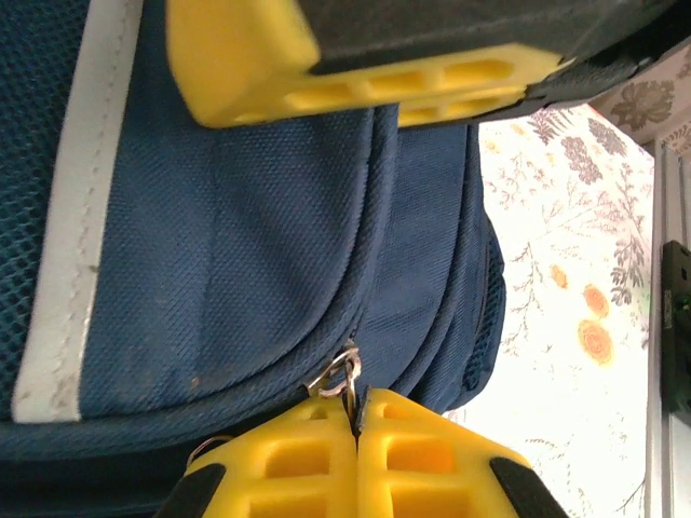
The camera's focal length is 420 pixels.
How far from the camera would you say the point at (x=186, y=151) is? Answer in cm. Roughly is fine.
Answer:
8
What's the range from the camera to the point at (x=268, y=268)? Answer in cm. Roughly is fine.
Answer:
9
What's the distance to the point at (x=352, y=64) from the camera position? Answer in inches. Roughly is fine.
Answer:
2
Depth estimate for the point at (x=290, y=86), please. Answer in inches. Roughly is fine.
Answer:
2
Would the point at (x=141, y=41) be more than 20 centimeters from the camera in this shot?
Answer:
No
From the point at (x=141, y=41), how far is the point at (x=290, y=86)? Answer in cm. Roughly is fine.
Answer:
5
